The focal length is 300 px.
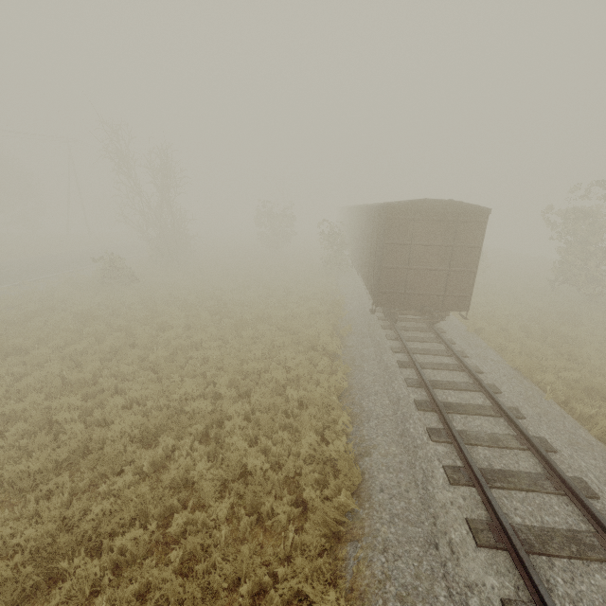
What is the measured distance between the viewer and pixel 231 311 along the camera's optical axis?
15203 mm

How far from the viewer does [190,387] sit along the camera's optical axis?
8141 millimetres

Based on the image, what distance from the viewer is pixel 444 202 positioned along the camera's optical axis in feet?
33.3

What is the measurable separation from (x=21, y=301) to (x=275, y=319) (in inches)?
483

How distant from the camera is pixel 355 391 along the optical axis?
8.41 metres

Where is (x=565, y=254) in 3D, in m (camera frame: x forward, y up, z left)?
(18.27, 2.94, -15.84)

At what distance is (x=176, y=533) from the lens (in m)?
4.95

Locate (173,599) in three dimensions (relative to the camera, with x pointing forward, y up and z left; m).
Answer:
(4.09, -4.01, 1.74)

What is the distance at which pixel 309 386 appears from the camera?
8836mm

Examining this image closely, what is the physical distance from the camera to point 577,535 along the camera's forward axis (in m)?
4.57

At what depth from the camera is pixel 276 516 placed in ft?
17.8

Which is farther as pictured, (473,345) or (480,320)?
(480,320)

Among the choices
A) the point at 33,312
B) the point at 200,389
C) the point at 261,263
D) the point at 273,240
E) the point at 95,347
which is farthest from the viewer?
the point at 273,240

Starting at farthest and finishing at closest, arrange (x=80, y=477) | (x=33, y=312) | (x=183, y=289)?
(x=183, y=289), (x=33, y=312), (x=80, y=477)

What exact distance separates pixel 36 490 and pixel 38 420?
7.82 ft

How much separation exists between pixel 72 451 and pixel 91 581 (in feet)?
10.7

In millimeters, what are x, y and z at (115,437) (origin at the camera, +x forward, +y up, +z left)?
(6559, -2921, 4068)

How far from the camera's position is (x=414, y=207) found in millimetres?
10266

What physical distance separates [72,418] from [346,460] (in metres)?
6.49

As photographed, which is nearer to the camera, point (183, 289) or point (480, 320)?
point (480, 320)

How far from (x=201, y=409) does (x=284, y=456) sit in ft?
8.56

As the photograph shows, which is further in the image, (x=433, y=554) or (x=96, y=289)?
(x=96, y=289)
